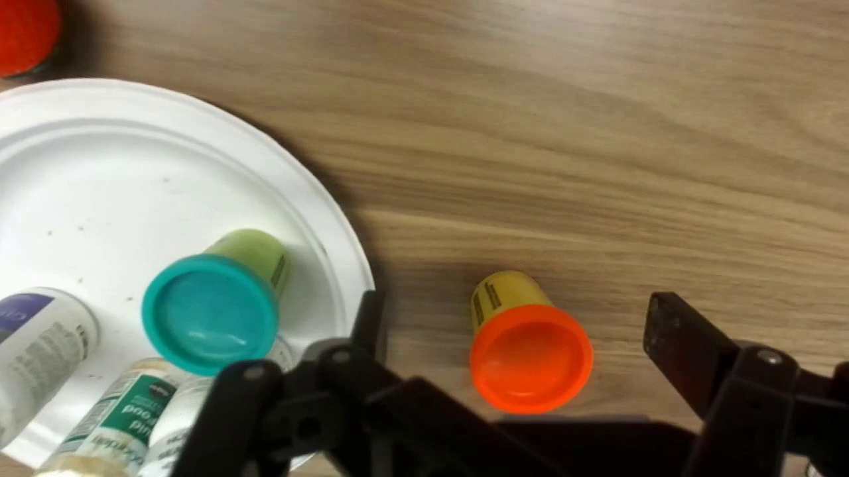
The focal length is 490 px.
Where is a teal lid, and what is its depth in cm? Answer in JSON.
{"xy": [210, 303], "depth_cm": 19.1}
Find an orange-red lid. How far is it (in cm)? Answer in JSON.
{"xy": [532, 348], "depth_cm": 20.6}
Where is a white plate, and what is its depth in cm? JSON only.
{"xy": [140, 173], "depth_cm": 22.0}
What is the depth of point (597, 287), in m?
0.255
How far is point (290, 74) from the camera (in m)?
0.210
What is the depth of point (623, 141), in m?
0.227
